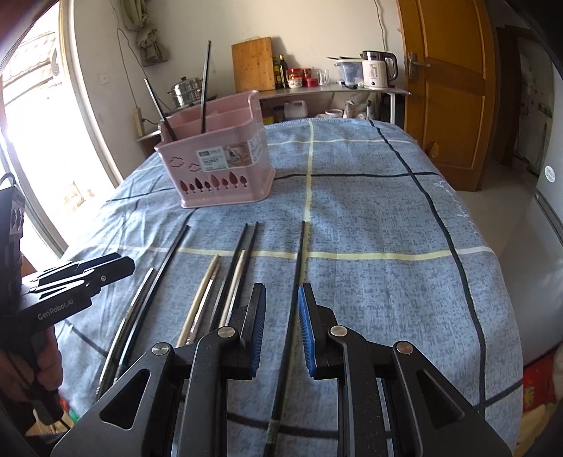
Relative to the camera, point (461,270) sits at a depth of 6.1 in.
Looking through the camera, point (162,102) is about 54.8 in away.
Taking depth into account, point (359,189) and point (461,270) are 6.6 in apart.
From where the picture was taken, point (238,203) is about 11.9 in away.
